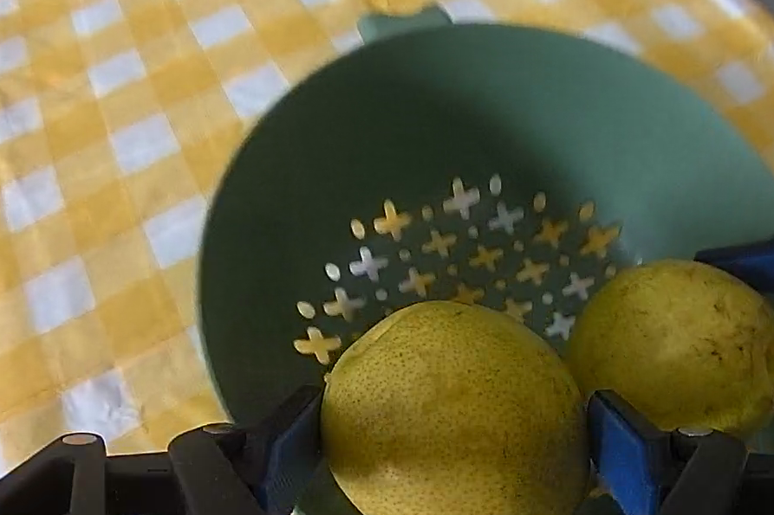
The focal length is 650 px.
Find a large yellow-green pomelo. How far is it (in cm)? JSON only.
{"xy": [452, 421], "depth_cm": 12.2}
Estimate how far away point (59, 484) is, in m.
0.077
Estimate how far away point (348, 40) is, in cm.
32.7
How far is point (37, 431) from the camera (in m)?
0.209
